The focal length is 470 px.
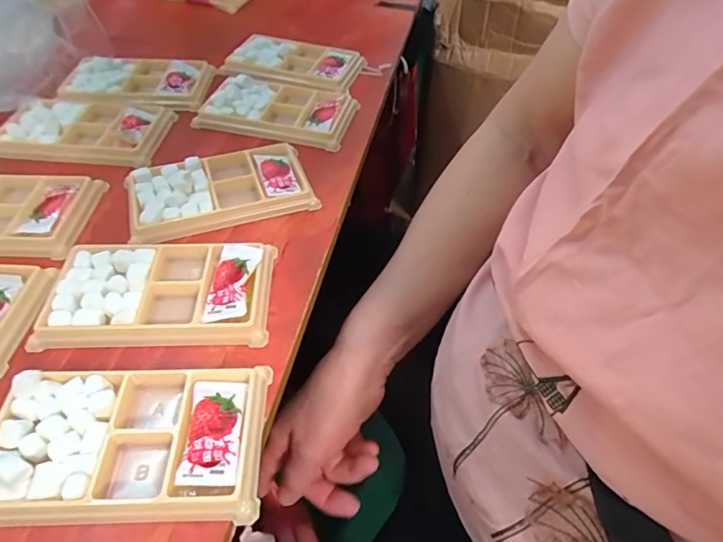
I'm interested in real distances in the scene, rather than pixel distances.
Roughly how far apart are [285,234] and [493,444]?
0.197 m

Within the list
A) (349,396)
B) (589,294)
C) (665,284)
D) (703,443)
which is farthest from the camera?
(349,396)

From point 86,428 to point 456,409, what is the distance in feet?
0.654

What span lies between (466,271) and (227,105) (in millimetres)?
261

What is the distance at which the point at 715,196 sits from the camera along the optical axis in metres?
0.147

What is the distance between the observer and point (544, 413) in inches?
9.68

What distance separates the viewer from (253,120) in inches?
16.55

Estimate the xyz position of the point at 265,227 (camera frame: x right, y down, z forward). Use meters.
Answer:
(-0.071, -0.032, 0.350)

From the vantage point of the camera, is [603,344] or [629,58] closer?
[603,344]

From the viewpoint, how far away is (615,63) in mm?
237

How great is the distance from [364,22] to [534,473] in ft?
1.809

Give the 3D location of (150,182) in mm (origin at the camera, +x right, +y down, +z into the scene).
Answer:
(-159, -67, 357)

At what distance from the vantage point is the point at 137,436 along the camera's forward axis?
24.1 cm

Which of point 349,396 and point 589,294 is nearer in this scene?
point 589,294

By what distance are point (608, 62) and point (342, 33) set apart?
391 millimetres

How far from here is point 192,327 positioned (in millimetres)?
279

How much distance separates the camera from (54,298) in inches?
11.30

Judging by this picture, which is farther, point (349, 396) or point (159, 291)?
point (349, 396)

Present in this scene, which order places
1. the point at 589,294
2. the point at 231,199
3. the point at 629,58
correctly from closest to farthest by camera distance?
the point at 589,294 → the point at 629,58 → the point at 231,199

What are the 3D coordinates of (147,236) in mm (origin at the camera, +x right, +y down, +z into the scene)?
(-150, -24, 331)

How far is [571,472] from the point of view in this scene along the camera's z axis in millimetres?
227

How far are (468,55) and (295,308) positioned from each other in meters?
0.530

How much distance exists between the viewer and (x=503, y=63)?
66.4 cm
